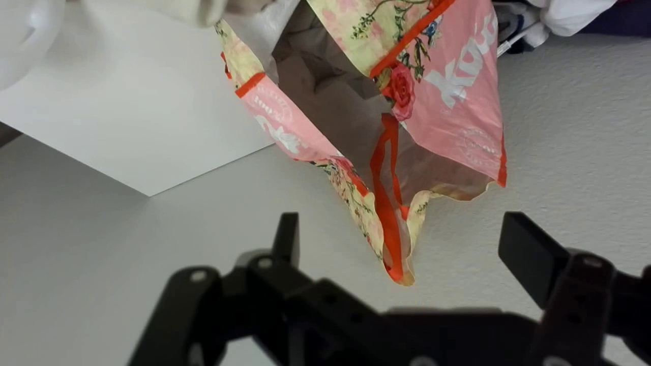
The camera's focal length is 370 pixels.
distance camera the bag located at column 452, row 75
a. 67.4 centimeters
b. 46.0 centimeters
b
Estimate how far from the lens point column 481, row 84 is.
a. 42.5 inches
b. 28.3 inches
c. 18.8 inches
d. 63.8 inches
c
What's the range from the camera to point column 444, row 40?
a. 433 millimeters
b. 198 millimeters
a
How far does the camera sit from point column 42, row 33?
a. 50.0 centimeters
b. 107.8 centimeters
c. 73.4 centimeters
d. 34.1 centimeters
a
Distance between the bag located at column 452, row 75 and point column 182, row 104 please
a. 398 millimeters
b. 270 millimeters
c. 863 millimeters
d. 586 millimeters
d
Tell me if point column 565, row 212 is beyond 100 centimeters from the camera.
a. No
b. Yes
a
